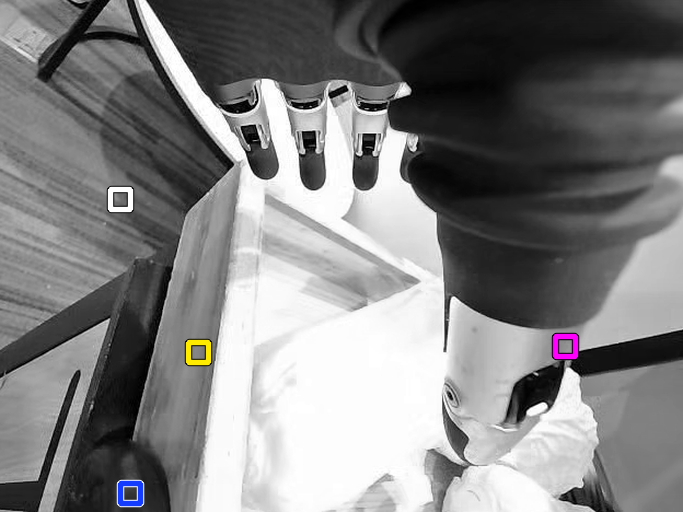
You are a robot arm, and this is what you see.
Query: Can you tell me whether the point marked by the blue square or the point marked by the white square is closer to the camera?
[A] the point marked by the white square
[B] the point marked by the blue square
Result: B
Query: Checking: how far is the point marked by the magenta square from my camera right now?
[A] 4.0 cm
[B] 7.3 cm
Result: B
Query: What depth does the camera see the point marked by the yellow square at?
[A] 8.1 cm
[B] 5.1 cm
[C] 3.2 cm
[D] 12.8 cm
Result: D
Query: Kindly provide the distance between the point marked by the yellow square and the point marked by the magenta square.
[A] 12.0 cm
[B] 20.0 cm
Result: A
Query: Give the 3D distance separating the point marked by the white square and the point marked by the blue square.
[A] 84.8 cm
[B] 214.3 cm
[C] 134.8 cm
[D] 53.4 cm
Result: A
